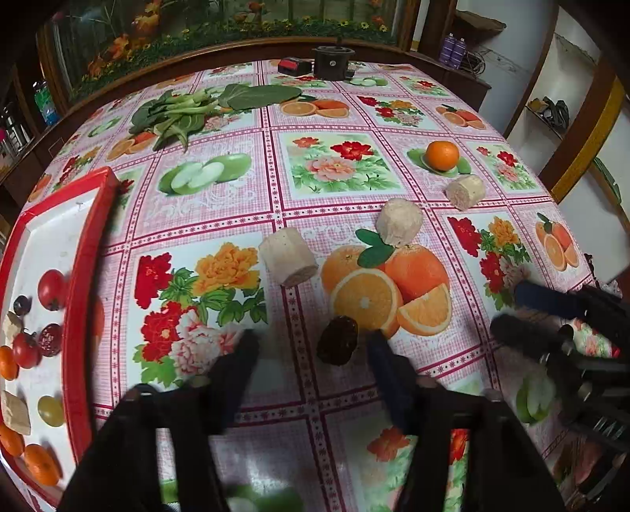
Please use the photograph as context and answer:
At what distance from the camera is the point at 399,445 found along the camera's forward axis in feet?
0.329

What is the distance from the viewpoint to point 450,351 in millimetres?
126

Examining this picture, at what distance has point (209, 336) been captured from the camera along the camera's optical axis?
0.403ft

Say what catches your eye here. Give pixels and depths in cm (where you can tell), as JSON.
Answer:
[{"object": "red-rimmed white tray", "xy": [85, 252]}, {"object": "dark red date", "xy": [338, 341], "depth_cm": 11.3}, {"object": "red-black block", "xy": [295, 65], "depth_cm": 30.3}, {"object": "real orange", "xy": [442, 154], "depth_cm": 18.8}]

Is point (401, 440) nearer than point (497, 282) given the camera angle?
Yes

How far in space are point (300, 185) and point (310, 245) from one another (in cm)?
5.6

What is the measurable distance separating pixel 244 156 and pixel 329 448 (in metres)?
0.226

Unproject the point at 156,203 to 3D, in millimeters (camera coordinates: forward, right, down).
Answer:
(165, -129, -56)

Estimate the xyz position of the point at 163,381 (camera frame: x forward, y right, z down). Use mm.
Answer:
(108, -83, 62)

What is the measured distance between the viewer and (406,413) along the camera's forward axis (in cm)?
6.6

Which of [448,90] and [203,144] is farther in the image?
[448,90]

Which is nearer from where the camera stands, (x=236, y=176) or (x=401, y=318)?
(x=401, y=318)

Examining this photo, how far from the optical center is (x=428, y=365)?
0.123 meters

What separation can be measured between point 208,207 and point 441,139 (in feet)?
0.924

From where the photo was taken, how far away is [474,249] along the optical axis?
0.540 ft

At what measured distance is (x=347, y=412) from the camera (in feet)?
0.358

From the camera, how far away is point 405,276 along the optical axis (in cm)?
14.9

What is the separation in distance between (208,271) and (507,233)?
0.852ft
